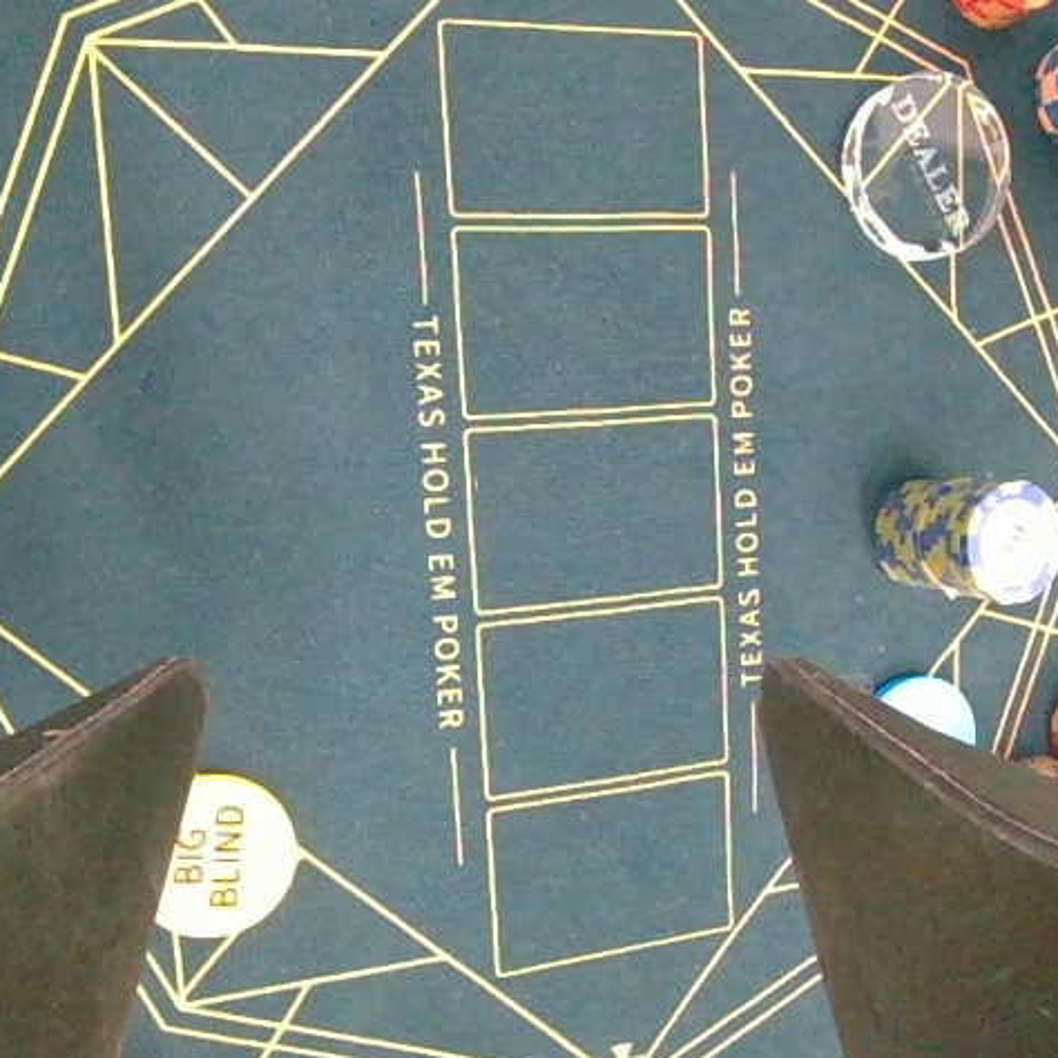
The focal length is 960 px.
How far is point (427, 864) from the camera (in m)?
0.316
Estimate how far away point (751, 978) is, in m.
0.350
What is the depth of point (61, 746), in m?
0.102
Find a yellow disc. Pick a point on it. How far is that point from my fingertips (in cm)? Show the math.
Where the fingertips would meet: at (485, 667), depth ≈ 14.9 cm
Yellow disc: at (235, 847), depth ≈ 29.4 cm
Forward = object depth - fingertip depth = 29.4 - 14.9 = 14.5 cm
Right of the fingertips ≈ -7.9 cm
Down from the fingertips ≈ 7.4 cm
Straight-line distance = √(forward² + right² + down²) = √(14.5² + (-7.9)² + 7.4²) = 18.1 cm
